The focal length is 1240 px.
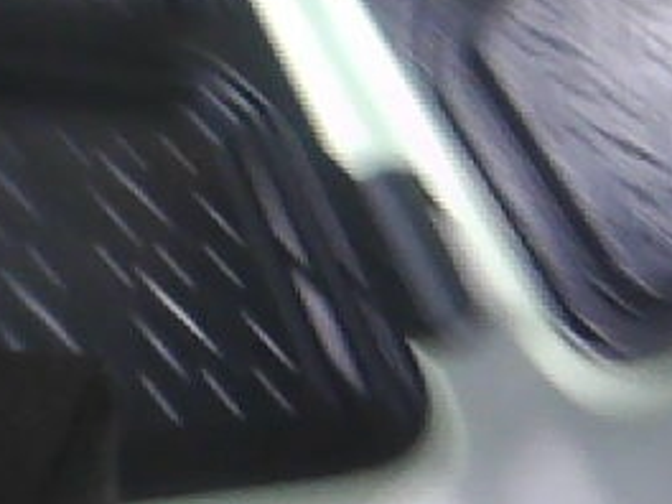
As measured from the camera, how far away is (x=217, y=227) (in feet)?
0.879

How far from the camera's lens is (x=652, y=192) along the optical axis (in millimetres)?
257

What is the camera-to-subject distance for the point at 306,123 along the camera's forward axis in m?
0.293

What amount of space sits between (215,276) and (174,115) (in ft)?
0.147

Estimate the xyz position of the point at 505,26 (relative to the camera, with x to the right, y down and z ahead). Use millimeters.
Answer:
(40, -53, 290)

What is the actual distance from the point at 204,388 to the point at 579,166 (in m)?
0.095

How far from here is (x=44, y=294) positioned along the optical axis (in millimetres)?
244

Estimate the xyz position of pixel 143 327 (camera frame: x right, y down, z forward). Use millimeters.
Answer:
(-37, 14, 246)

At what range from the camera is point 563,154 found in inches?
10.80

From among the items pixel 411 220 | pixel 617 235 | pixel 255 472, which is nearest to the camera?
pixel 255 472

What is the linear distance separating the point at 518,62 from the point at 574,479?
0.389 ft

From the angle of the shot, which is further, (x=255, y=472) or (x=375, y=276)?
(x=375, y=276)

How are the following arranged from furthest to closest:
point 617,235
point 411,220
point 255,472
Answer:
point 411,220 > point 617,235 > point 255,472

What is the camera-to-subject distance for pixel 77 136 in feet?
0.890

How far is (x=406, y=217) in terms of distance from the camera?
28.4 centimetres

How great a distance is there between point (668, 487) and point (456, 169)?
10.0 cm

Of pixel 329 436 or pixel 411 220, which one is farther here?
pixel 411 220

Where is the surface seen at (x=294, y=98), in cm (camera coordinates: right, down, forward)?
(-1.0, -3.7, 29.8)

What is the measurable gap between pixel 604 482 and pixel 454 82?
11.4cm

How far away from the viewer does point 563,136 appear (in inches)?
10.82

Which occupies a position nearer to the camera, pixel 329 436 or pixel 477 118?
pixel 329 436

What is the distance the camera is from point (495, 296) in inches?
11.00
